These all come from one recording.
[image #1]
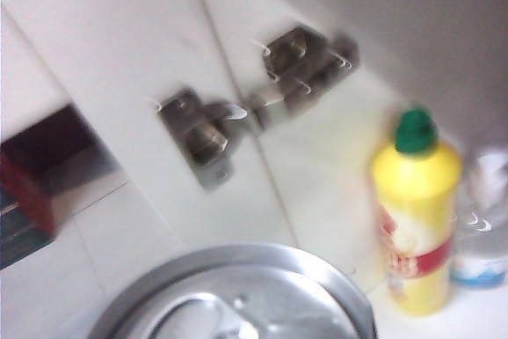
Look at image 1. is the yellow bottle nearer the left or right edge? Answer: right
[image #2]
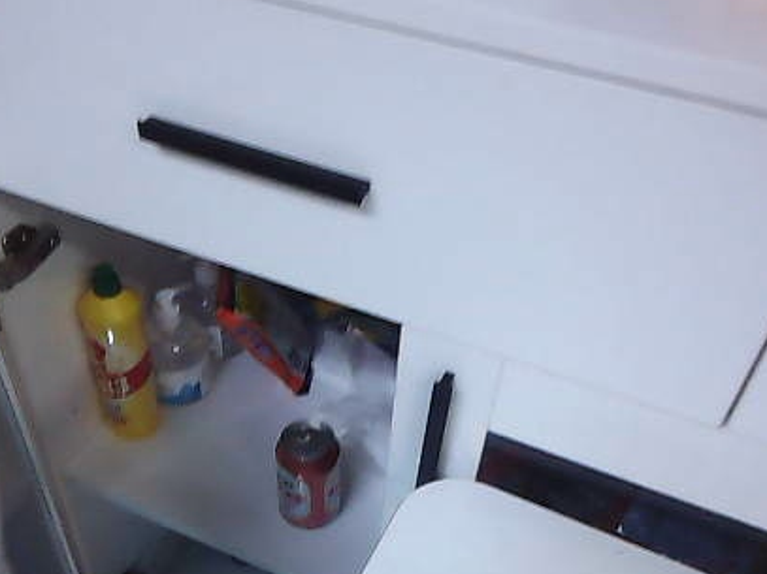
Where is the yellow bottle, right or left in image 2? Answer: left
